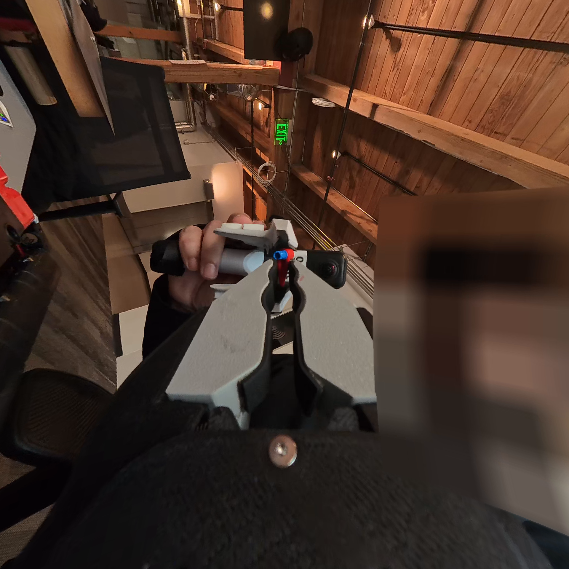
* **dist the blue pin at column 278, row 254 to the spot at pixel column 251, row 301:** 2 inches
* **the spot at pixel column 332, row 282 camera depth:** 11 inches
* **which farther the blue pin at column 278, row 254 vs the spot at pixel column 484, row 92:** the spot at pixel column 484, row 92
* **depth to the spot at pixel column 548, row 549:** 7 inches
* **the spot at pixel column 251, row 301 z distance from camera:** 4 inches
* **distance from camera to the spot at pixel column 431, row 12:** 83 inches
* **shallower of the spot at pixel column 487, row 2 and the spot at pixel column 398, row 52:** the spot at pixel column 487, row 2
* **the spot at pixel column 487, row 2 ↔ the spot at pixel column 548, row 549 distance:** 123 inches
